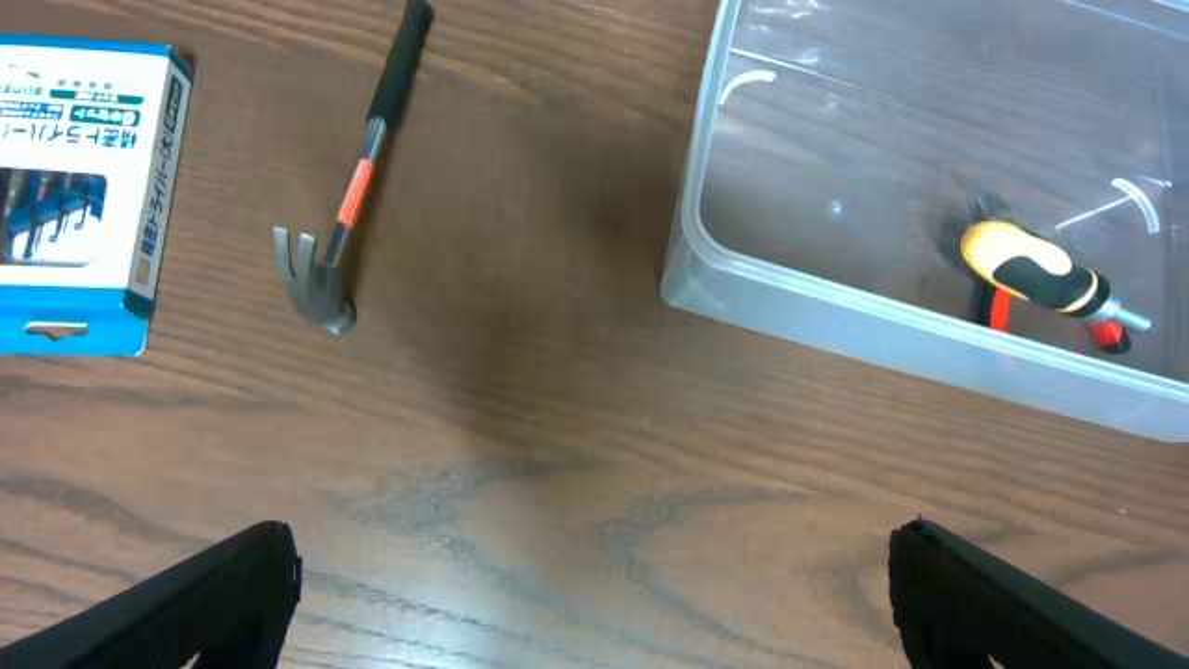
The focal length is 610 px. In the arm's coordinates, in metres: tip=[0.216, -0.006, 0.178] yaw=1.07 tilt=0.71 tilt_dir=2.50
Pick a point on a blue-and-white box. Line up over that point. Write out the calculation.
Blue-and-white box: pixel (93, 93)
Going straight down, the gripper lands at: (540, 507)
Error right in the image ~ -0.215 m
Error up in the image ~ 0.183 m
Image right, in the arm's axes = (cos(yaw), sin(yaw)) = (cos(1.07), sin(1.07)) = (0.480, 0.877)
Image up, in the arm's axes = (-sin(yaw), cos(yaw)) = (-0.877, 0.480)
Move = error right * image right + error up * image up = -0.215 * (0.480, 0.877) + 0.183 * (-0.877, 0.480) = (-0.264, -0.101) m
New position = tip + move = (0.216, -0.006) + (-0.264, -0.101) = (-0.048, -0.107) m
Distance to move = sqrt((-0.264)**2 + (-0.101)**2) = 0.283 m
Lined up before moving (within 0.02 m)? 0.283 >= 0.02, so no
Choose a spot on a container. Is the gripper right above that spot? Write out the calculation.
Container: pixel (888, 108)
Going straight down, the gripper lands at: (540, 507)
Error right in the image ~ 0.196 m
Error up in the image ~ 0.228 m
Image right, in the arm's axes = (cos(yaw), sin(yaw)) = (cos(1.07), sin(1.07)) = (0.480, 0.877)
Image up, in the arm's axes = (-sin(yaw), cos(yaw)) = (-0.877, 0.480)
Move = error right * image right + error up * image up = 0.196 * (0.480, 0.877) + 0.228 * (-0.877, 0.480) = (-0.106, 0.281) m
New position = tip + move = (0.216, -0.006) + (-0.106, 0.281) = (0.110, 0.275) m
Distance to move = sqrt((-0.106)**2 + 0.281**2) = 0.300 m
Lined up (within 0.02 m)? 0.300 >= 0.02, so no
